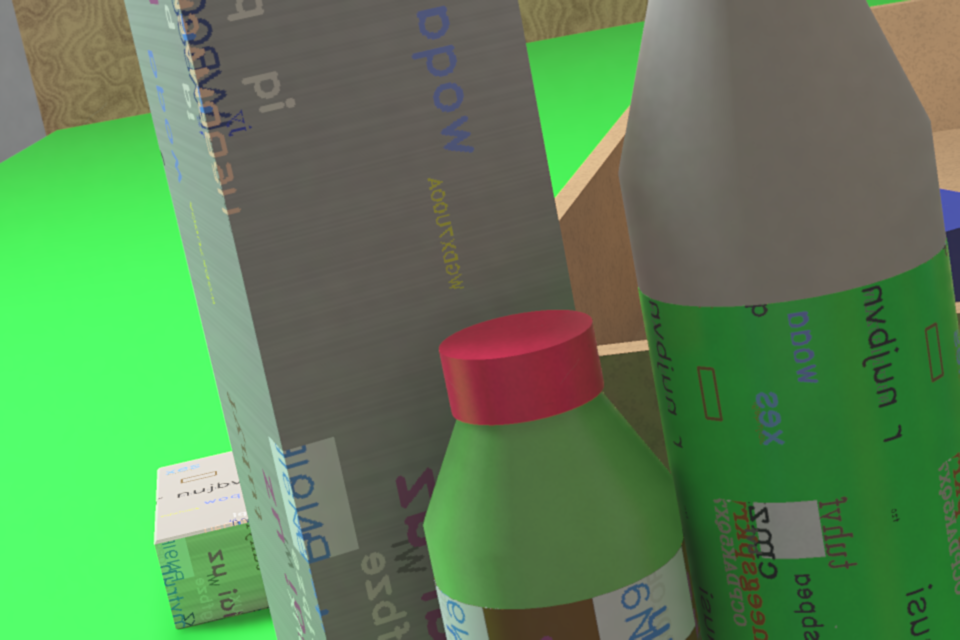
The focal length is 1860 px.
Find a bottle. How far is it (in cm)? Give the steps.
Location: (550, 496)
Opposite edges: (428, 508), (664, 466)
Apparent span = sqrt((664 - 428)**2 + (508 - 466)**2) = 240 px
Actual span ~ 4.6 cm
Distance from the camera = focal length * actual span / apparent span = 1860 * 4.6 / 240 = 35.6 cm
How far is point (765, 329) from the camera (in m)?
0.338
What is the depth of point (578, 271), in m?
0.654
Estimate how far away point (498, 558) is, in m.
0.344
